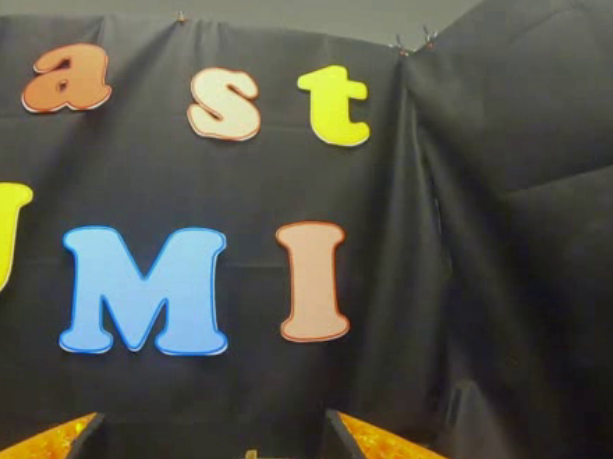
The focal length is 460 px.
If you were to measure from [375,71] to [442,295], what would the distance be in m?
0.81

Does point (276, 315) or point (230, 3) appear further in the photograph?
point (230, 3)

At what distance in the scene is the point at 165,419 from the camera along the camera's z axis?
2.841 ft

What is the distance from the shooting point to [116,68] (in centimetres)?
106.3

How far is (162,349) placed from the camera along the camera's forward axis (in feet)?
2.97

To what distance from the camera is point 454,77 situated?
3.730ft

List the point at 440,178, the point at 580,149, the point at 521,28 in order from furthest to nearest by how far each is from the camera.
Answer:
the point at 440,178
the point at 521,28
the point at 580,149

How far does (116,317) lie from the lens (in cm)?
88.8

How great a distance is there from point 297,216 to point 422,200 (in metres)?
0.35

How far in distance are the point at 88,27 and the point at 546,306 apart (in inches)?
56.54

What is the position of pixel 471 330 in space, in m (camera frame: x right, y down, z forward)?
(0.404, 0.267, 0.995)

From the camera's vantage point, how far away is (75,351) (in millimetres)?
838

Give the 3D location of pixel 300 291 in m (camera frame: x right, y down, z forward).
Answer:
(-0.013, 0.166, 1.052)

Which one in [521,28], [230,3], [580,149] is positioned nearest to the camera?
[580,149]

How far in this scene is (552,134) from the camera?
80.1cm

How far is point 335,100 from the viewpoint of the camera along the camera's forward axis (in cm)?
125.9

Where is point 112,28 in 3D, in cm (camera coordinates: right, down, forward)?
(-54.8, -68.9, 110.8)

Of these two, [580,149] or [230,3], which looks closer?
[580,149]

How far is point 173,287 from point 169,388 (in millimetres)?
261

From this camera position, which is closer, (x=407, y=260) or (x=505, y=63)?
(x=505, y=63)

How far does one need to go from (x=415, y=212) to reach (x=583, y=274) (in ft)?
1.77

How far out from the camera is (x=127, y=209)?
0.96 meters

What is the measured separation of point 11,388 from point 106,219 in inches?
19.70
